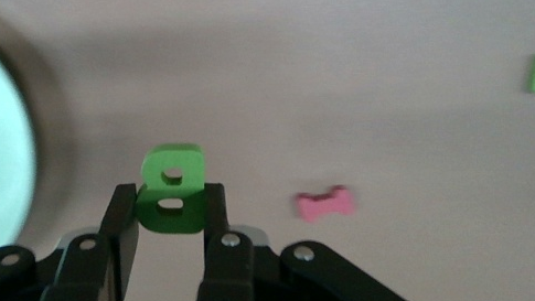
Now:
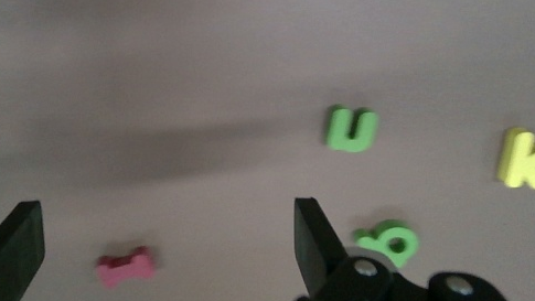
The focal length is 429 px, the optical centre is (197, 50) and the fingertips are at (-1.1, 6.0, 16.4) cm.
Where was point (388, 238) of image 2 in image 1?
out of view
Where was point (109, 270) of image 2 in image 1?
[311, 206]
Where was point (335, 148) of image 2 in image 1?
out of view
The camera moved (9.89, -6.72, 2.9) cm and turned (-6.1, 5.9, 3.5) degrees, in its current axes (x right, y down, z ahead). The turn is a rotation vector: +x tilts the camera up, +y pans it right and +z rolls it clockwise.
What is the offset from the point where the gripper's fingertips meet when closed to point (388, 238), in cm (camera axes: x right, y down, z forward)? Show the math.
Match in image 1: out of view, so can't triangulate
Estimated depth ~ 24.6 cm
Right of the camera ~ 11.1 cm
Down from the camera ~ 11.0 cm
From the fingertips = (right, down, depth) - fingertips = (11.1, 11.0, 24.6) - (-1.1, 6.0, 16.4) = (12.2, 5.0, 8.2) cm
Between the fingers? no
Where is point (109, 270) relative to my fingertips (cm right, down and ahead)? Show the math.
Match in image 1: (311, 206)
Lens distortion: small
Without the rotation = (311, 206) rotated by (6.1, -5.9, -3.5) degrees = (269, 148)
Parallax in x = 269 - 109 = 160 px
Pixels from centre = 269 - 197 = 72 px
Depth = (focal length * move right - pixels from centre * move ahead) / parallax = (429 * 9.89 - 72 * 2.9) / 160 = (4242.81 - 208.8) / 160 = 4034.01 / 160 = 25.2 cm
Right of the camera ~ -5.2 cm
Down from the camera ~ 13.1 cm
From the fingertips = (right, down, depth) - fingertips = (-5.2, 13.1, 25.2) - (-1.1, 6.0, 16.4) = (-4.1, 7.1, 8.8) cm
Between the fingers? no
